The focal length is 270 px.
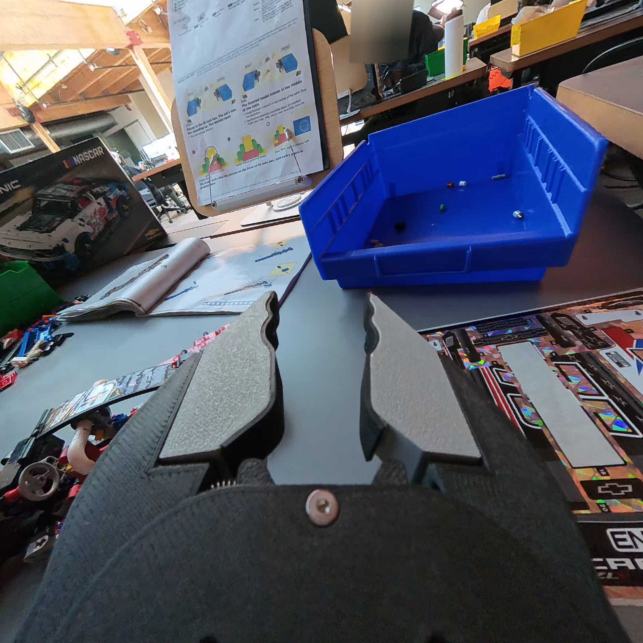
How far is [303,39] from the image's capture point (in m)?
0.436

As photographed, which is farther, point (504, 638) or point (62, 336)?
point (62, 336)

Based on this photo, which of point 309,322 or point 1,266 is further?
point 1,266

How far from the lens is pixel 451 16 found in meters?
1.149

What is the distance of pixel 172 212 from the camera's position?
15.303 ft

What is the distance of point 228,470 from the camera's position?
2.52 inches

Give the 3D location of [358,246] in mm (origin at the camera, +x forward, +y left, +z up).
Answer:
(360, -49, 100)

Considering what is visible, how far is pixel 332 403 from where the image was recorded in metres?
0.204

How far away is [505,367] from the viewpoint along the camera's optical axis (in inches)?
7.20

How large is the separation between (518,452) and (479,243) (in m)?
0.187

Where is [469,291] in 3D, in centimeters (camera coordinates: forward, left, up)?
(24.8, -13.6, 2.8)

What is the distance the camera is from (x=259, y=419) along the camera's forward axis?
70 millimetres

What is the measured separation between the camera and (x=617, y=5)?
1216 mm

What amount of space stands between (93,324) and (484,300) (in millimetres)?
590

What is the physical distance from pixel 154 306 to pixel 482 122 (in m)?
0.553

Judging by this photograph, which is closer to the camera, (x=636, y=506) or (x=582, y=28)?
(x=636, y=506)

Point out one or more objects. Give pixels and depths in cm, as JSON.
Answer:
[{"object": "product box", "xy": [69, 198], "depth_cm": 68.6}, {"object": "partly built toy car", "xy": [82, 450], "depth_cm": 16.4}, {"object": "shiny sticker sheet", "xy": [556, 400], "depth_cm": 15.9}, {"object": "open instruction booklet", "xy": [173, 278], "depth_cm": 47.0}, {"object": "blue bin", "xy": [452, 208], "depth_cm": 37.5}]

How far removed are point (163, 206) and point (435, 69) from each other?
4.381m
